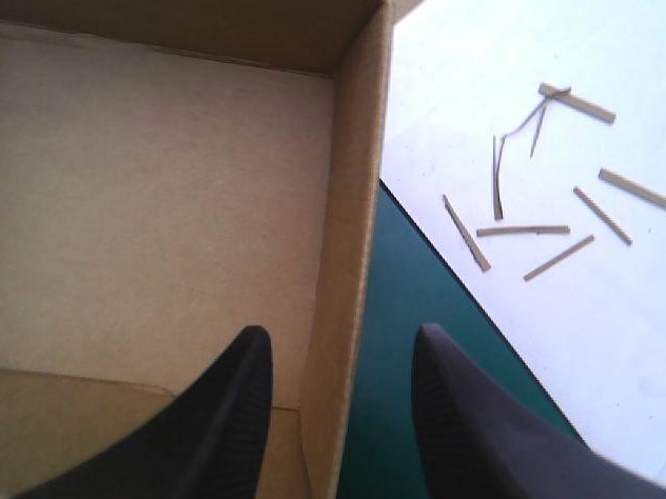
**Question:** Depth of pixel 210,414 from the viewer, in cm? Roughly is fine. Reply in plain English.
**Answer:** Pixel 210,414 sits 8 cm from the camera.

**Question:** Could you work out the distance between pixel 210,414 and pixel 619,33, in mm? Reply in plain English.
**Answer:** The real-world distance between pixel 210,414 and pixel 619,33 is approximately 323 mm.

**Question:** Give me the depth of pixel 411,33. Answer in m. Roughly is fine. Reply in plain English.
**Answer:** Pixel 411,33 sits 0.29 m from the camera.

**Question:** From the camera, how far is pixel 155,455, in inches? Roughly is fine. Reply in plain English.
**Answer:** From where the picture was taken, pixel 155,455 is about 3 in away.

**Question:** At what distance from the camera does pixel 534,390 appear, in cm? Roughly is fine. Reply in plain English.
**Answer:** The distance from the camera to pixel 534,390 is 29 cm.

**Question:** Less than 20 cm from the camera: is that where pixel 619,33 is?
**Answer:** No.

